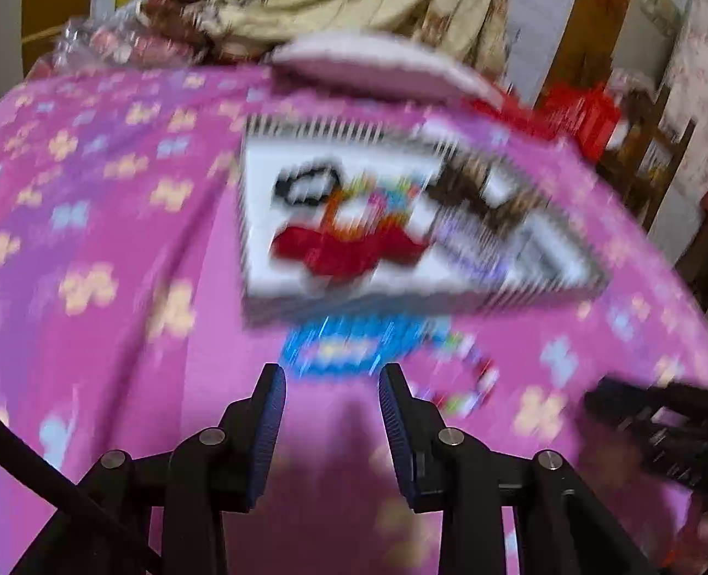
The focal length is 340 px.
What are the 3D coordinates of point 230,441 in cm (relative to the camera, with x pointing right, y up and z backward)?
(-3.1, -3.9, -7.5)

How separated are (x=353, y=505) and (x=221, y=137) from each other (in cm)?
36.0

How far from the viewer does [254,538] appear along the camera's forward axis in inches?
4.21

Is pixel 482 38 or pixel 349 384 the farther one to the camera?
pixel 482 38

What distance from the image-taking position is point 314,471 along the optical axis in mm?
135

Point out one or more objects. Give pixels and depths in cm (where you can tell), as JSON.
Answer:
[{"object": "blue bracelet", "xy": [349, 351]}, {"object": "striped box", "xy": [443, 296], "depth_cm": 18.7}, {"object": "multicoloured bead bracelet", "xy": [465, 382]}]

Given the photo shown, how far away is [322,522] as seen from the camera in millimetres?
119

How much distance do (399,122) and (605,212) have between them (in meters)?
0.456

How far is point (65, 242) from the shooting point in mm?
180

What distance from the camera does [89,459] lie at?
0.097 m

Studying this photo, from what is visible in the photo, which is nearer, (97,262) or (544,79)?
(97,262)

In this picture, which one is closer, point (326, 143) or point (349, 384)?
point (349, 384)

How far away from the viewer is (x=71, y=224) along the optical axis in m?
0.192

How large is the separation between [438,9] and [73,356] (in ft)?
3.668

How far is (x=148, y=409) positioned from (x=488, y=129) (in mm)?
642

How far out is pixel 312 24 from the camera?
0.683 meters

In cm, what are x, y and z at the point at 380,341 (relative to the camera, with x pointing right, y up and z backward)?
(1.5, -3.1, -19.3)

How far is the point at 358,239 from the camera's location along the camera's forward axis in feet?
0.720
